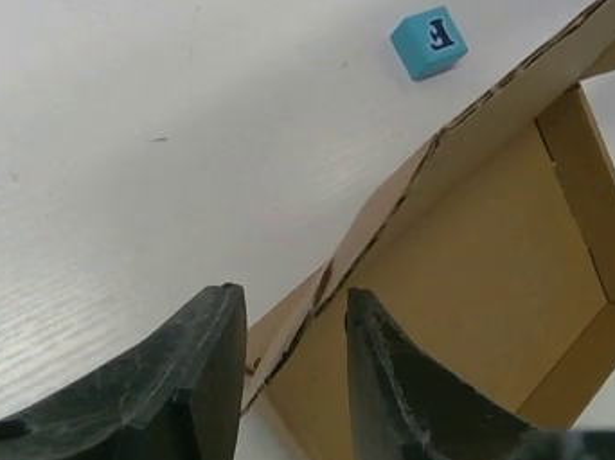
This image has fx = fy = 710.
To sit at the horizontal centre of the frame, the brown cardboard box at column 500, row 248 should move left.
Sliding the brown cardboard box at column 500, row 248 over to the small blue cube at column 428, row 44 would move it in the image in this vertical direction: up.
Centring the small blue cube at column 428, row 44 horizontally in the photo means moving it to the left.
